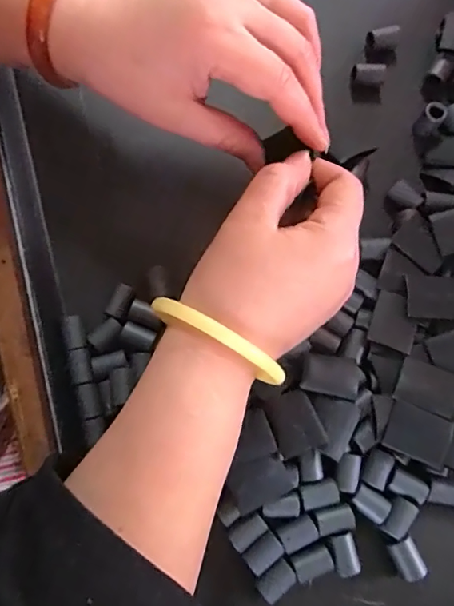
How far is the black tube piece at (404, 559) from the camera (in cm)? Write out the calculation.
Opposite edges: (399, 541), (419, 581)
Physical span ≈ 2.4 cm
Span in the image = √((419 − 399)² + (581 − 541)²) = 45 px
Focal length ≈ 500 px
Depth = focal length × physical span ÷ span in the image = 500 × 2.4 ÷ 45 = 26.7 cm
